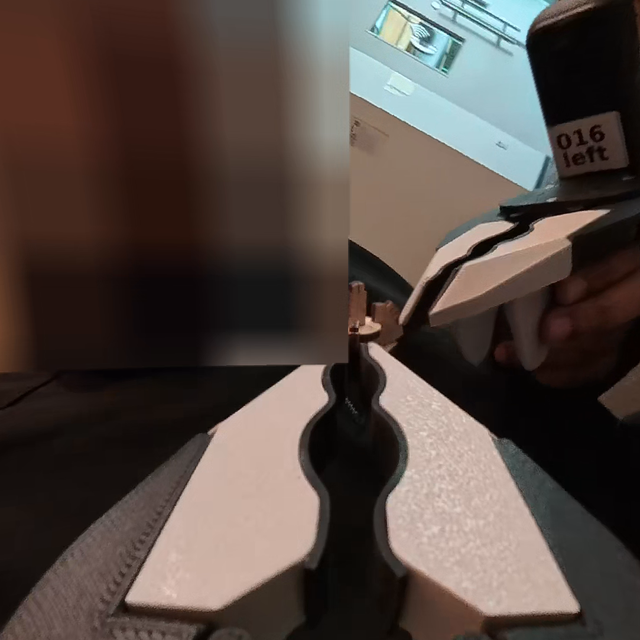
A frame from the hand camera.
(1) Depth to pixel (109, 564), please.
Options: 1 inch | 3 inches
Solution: 3 inches
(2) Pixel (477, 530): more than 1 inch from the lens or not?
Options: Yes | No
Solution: Yes
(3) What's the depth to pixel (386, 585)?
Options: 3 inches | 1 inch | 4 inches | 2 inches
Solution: 3 inches
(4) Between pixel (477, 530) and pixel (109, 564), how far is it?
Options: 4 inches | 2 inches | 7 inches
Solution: 2 inches
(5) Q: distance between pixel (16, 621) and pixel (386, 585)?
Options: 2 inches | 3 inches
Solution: 2 inches
